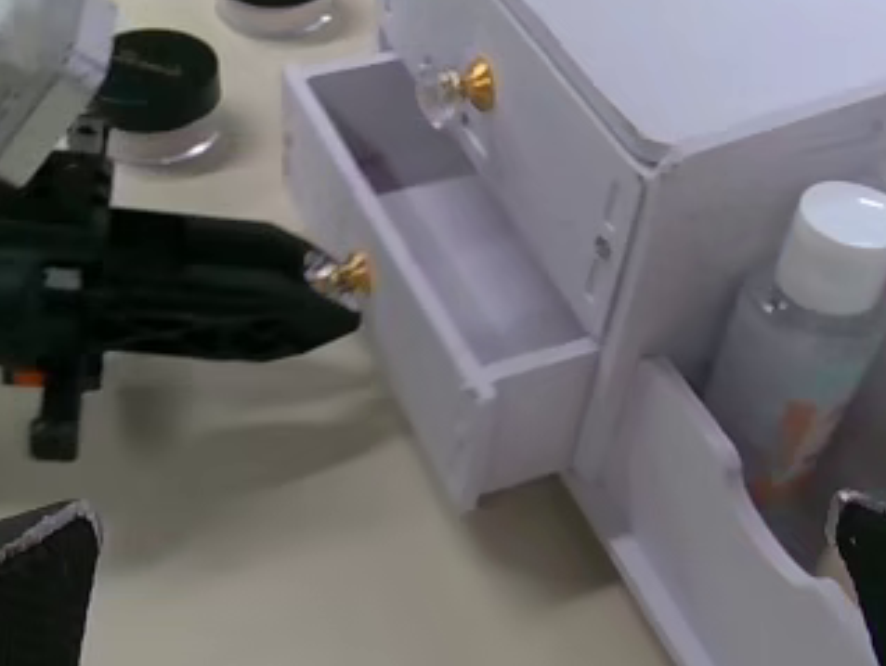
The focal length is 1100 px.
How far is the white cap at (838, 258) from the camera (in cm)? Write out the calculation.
True span ≈ 2.7 cm
Endpoints: (819, 310), (866, 188)
Span in pixels = √((866 - 819)² + (310 - 188)²) = 131 px
Depth = focal length · true span / span in pixels = 1100 · 2.7 / 131 = 22.7 cm
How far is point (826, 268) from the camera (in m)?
0.226
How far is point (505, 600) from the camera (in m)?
0.297
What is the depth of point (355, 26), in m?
0.482
